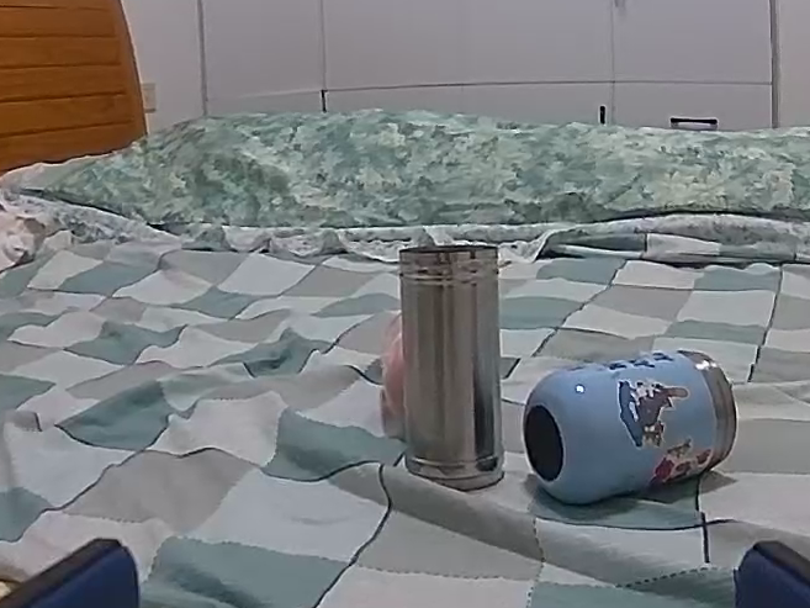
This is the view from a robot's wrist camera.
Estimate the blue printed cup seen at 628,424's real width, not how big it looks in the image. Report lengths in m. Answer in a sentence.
Side to side, the width of the blue printed cup seen at 628,424 is about 0.081 m.

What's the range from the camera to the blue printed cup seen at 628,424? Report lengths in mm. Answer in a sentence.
Along the camera's viewing axis, the blue printed cup seen at 628,424 is 513 mm out.

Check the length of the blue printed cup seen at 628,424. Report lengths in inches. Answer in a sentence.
Lengthwise, the blue printed cup seen at 628,424 comes in at around 5.1 in.

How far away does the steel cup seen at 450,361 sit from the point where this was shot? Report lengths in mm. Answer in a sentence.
Seen from the camera, the steel cup seen at 450,361 lies at a depth of 558 mm.

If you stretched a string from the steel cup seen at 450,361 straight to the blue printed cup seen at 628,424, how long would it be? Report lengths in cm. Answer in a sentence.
Measured point to point, the steel cup seen at 450,361 and the blue printed cup seen at 628,424 are 11.5 cm apart.

